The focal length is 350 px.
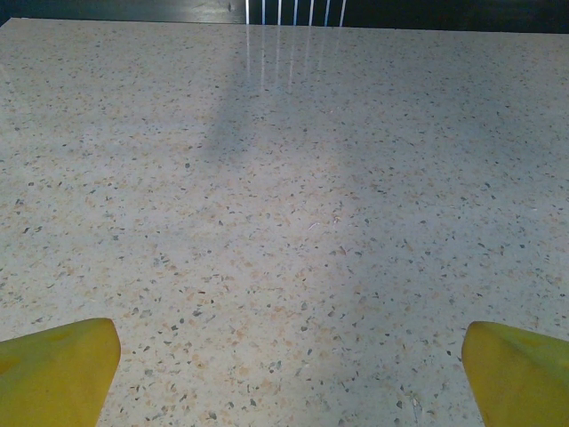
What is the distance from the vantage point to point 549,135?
28.8 cm

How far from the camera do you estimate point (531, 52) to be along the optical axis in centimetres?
39.3

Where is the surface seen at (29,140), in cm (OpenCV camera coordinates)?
(-18.6, -5.2, 25.0)

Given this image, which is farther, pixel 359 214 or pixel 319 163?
pixel 319 163

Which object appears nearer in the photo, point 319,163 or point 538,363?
point 538,363

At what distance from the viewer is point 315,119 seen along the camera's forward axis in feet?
0.93

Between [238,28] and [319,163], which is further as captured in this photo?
[238,28]

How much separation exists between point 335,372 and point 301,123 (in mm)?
191

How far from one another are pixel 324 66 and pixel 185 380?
0.30 metres

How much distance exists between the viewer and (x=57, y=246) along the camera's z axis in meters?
0.19

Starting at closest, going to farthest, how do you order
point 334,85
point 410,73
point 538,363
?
point 538,363 → point 334,85 → point 410,73

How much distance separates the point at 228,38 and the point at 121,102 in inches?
5.98

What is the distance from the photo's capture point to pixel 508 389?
7.3cm

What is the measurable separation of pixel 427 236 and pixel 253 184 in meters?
0.12

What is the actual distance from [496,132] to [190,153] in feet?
0.81

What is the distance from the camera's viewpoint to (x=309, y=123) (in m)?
0.28

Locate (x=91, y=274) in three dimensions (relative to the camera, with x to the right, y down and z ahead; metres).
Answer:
(-0.103, 0.033, 0.183)

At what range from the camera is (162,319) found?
0.17m

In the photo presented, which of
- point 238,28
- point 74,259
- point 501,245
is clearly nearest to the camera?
point 74,259

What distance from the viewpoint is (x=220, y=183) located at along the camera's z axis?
0.758 ft

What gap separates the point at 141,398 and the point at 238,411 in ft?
0.14

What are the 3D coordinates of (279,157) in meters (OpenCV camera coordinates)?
(-0.003, -0.041, 0.252)

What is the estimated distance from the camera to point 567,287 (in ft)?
0.63
